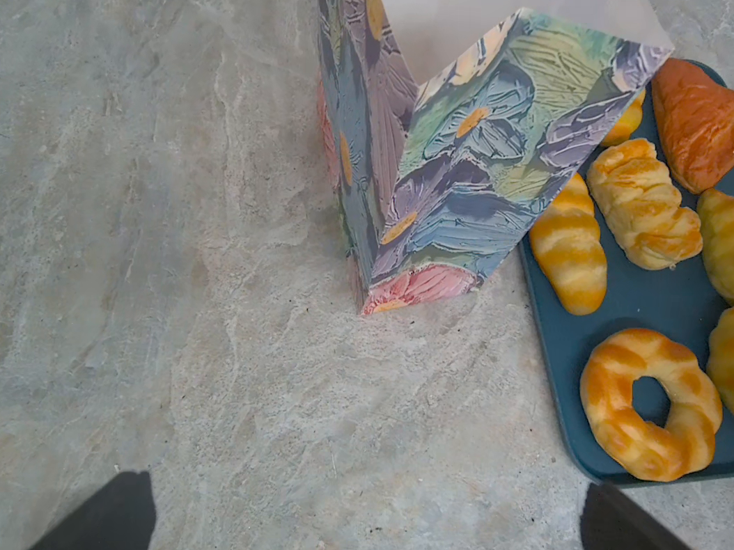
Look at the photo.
How far back from the lens is the blue tray @ column 668, row 301 (centimetres)? Leave out the unit. 41.8
If I wanted my jaws lined up with the blue tray @ column 668, row 301, how far would I slide sideways (centimetres)? Leave out the unit. Count right as positive. 27.1
